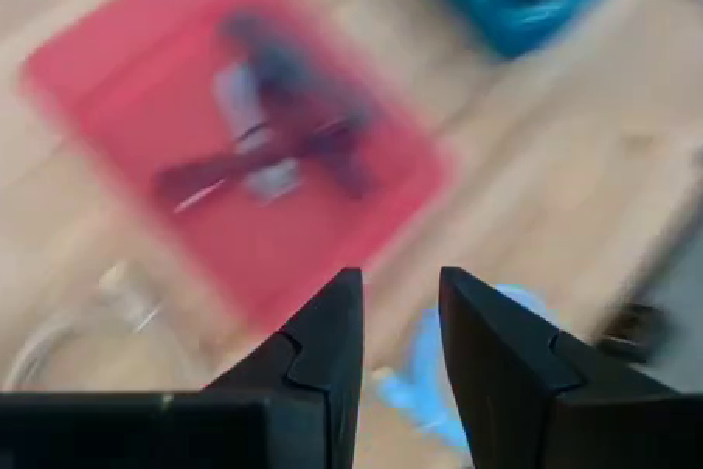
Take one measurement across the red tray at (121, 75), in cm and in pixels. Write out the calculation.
Real size ≈ 21.7 cm
Edges: (145, 210), (334, 35)
Size in the image = sqrt((334 - 145)^2 + (210 - 35)^2) = 258 px
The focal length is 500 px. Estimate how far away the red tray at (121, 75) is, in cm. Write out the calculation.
Depth = focal length * real size / size in the image = 500 * 21.7 / 258 = 42.1 cm
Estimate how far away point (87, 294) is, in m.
0.362
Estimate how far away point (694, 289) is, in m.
0.596
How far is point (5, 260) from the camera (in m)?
0.355
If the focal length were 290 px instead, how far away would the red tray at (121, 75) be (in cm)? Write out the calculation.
Depth = focal length * real size / size in the image = 290 * 21.7 / 258 = 24.4 cm
